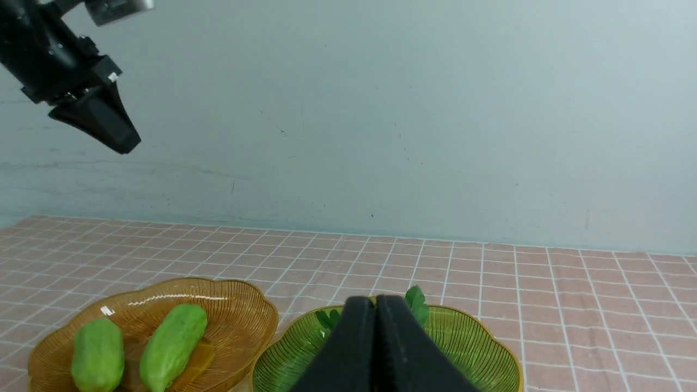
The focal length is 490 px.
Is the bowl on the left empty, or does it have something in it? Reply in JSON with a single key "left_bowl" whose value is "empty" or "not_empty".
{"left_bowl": "not_empty"}
How far away from the viewer does the spot at 221,48 sit?
The depth is 31.5 in.
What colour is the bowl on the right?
The bowl on the right is green.
What's the camera's distance to the pale wall located at 381,109?
It's about 30.4 in away.
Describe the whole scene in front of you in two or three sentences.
Two bowls sit side by side on a pinkish surface marked with a grid of pale lines, with a plain pale wall behind. The brown bowl on the left holds two light green, rounded items, while the green bowl is partly hidden behind your dark gripper. Another black gripper reaches in from the upper left.
Say the depth of the spot at 285,245.
About 33.2 in.
